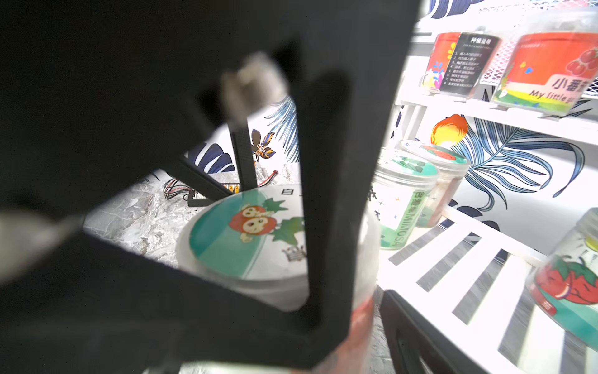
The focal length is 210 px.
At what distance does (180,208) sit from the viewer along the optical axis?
43.8cm

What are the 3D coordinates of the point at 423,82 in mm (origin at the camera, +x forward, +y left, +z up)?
(248, -160, 111)

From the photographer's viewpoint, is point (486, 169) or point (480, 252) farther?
point (486, 169)

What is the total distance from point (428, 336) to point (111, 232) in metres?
0.458

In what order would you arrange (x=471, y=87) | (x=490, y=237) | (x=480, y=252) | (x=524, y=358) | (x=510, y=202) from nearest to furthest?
(x=524, y=358), (x=471, y=87), (x=480, y=252), (x=490, y=237), (x=510, y=202)

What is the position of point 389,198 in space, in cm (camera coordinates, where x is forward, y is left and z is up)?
(20.6, -9.8, -1.4)

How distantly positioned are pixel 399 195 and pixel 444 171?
0.088 meters

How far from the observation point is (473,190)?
0.506 metres

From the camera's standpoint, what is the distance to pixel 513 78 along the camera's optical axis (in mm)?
189

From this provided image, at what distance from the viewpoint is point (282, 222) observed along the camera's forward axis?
81mm

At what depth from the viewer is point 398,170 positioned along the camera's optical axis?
199mm

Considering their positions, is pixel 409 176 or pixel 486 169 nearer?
pixel 409 176

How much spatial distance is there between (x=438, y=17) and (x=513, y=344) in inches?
24.16

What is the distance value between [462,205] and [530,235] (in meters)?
0.123

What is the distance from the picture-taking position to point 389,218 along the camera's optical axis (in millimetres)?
215

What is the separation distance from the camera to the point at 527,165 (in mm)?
429

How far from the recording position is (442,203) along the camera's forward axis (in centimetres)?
26.6
